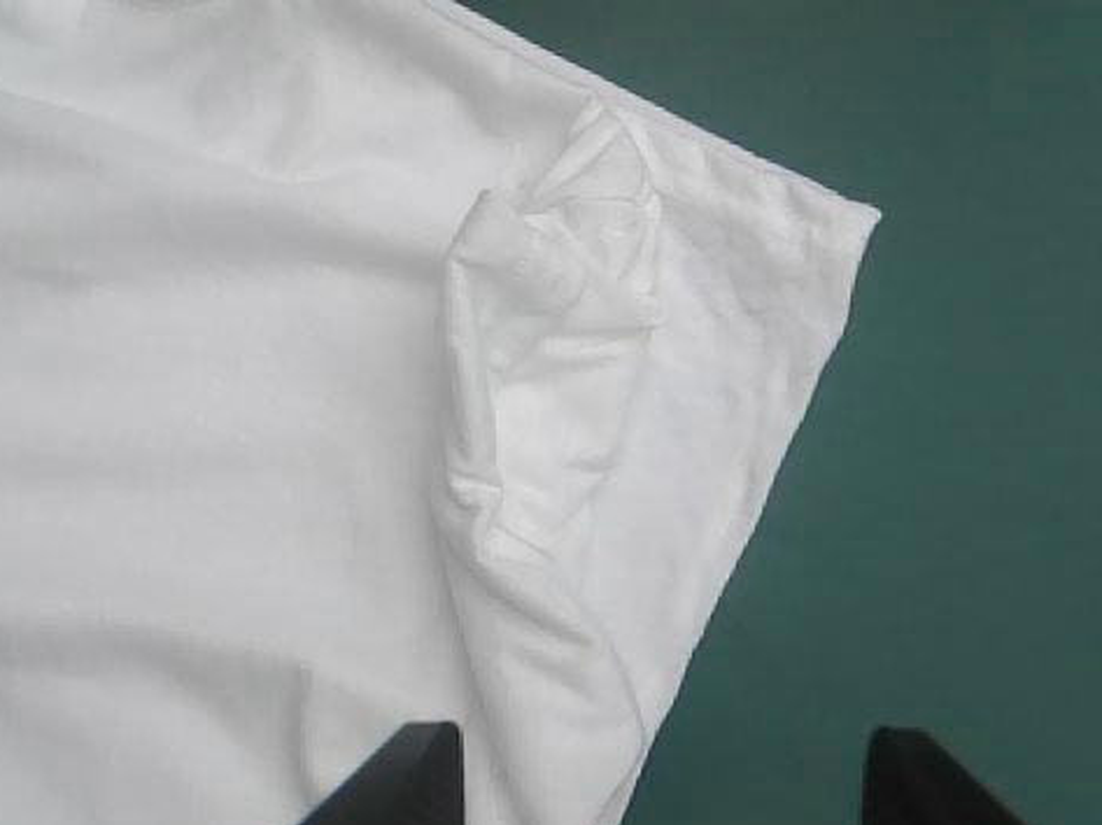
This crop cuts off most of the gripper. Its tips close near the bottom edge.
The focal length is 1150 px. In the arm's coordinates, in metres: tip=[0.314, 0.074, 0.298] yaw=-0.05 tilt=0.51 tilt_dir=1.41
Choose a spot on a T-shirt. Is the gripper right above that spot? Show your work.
T-shirt: at (366, 362)
Going straight down, the gripper lands at: (609, 722)
Error right in the picture ≈ -0.073 m
Error up in the picture ≈ 0.101 m
Picture right, in the arm's axes = (cos(yaw), sin(yaw)) = (cos(-0.05), sin(-0.05)) = (0.999, -0.050)
Picture up, in the arm's axes = (-sin(yaw), cos(yaw)) = (0.050, 0.999)
Move = error right × picture right + error up × picture up = -0.073 × (0.999, -0.050) + 0.101 × (0.050, 0.999) = (-0.068, 0.105) m
New position = tip + move = (0.314, 0.074) + (-0.068, 0.105) = (0.246, 0.179) m
Distance to move = √((-0.068)² + 0.105²) = 0.125 m
Lined up (within 0.02 m)? 0.125 ≥ 0.02, so no
